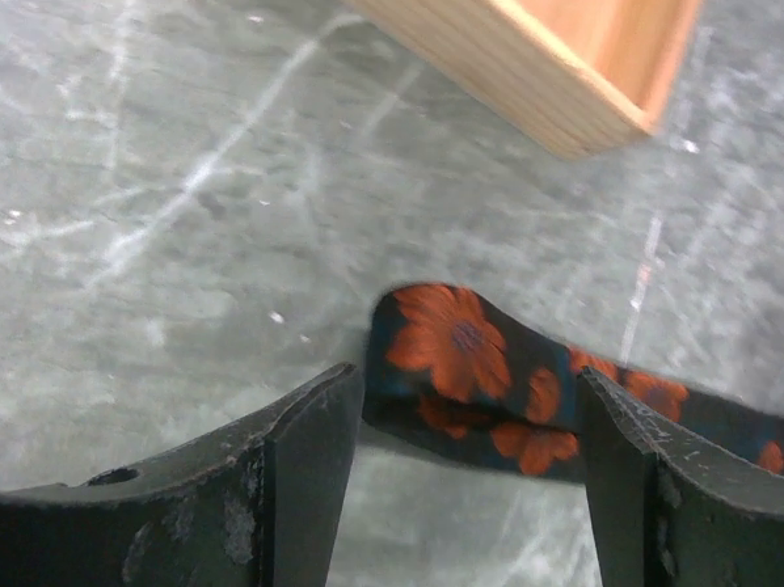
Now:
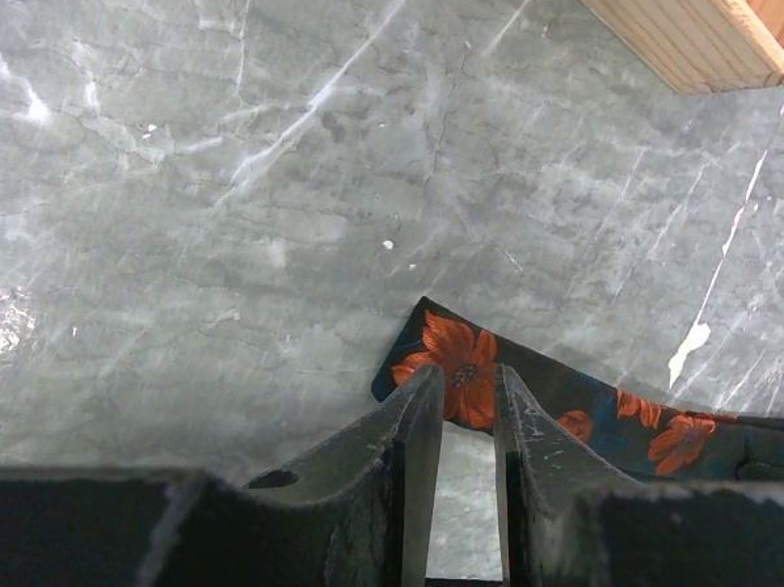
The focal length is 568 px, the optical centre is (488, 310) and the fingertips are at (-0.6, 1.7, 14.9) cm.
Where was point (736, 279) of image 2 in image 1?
[653, 334]
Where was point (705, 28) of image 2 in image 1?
[565, 95]
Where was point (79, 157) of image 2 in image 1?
out of view
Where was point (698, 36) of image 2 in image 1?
[561, 103]
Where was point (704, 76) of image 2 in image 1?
[579, 141]
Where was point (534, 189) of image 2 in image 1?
[427, 256]
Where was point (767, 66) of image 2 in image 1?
[625, 122]
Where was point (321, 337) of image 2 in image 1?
[209, 417]
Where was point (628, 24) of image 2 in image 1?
[501, 100]
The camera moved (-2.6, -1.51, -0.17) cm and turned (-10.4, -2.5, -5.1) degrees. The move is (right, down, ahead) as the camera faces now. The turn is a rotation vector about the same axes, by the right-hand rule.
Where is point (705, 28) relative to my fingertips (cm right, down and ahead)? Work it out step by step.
Match in image 1: (565, 95)
Lens distortion: small
Without the rotation = (565, 95) rotated by (10.4, 2.5, 5.1) degrees = (624, -25)
Parallax in x = 624 - 705 = -81 px
Pixels from centre = 624 - 488 = 136 px
Depth = (focal length * move right - pixels from centre * move ahead) / parallax = (568 * (-2.6) - 136 * (-0.17)) / (-81) = (-1476.8 - (-23.12)) / (-81) = -1453.68 / (-81) = 17.9 cm
Right of the camera = (x - centre x) * depth / focal length = (705 - 488) * 17.9 / 568 = 6.8 cm
Down from the camera = (y - centre y) * depth / focal length = (28 - 310) * 17.9 / 568 = -8.9 cm
Offset = (right, down, depth) - fingertips = (6.8, -8.9, 17.9) - (-0.6, 1.7, 14.9) = (7.4, -10.6, 3.0) cm
Would the fingertips close on that exact spot? no
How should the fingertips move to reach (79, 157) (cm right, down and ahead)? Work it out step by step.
Match in image 1: out of view, so can't triangulate
Estimated depth: about 14.0 cm
Right of the camera = (x - centre x) * depth / focal length = (79 - 488) * 14.0 / 568 = -10.1 cm
Down from the camera = (y - centre y) * depth / focal length = (157 - 310) * 14.0 / 568 = -3.8 cm
Offset = (right, down, depth) - fingertips = (-10.1, -3.8, 14.0) - (-0.6, 1.7, 14.9) = (-9.5, -5.5, -0.9) cm
Would the fingertips close on that exact spot? no
